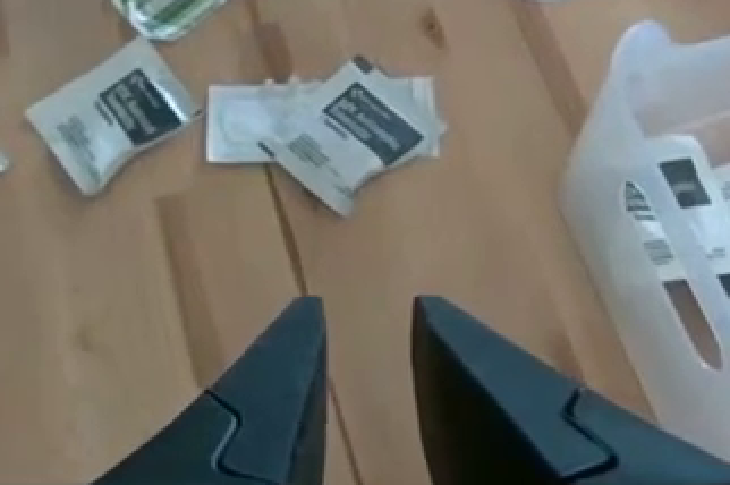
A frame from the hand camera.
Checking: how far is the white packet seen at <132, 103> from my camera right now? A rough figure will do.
Roughly 12 inches.

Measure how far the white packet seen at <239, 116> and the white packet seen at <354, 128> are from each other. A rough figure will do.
Roughly 2 inches.

